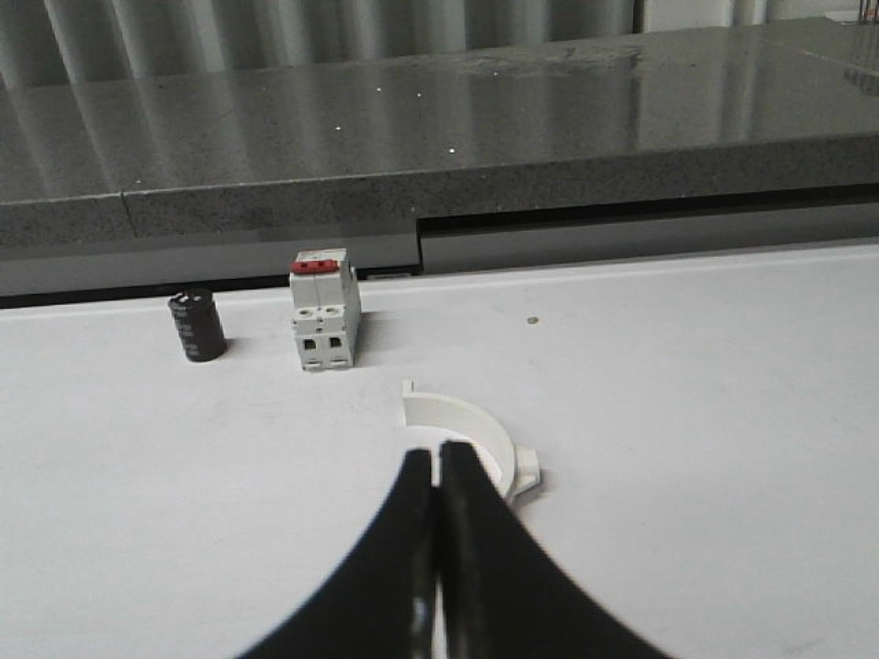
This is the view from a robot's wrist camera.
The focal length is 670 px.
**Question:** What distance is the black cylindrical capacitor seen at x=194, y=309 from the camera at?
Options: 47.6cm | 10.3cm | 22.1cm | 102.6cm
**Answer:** 47.6cm

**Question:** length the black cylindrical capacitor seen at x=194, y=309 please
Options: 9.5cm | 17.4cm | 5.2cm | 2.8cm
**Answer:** 5.2cm

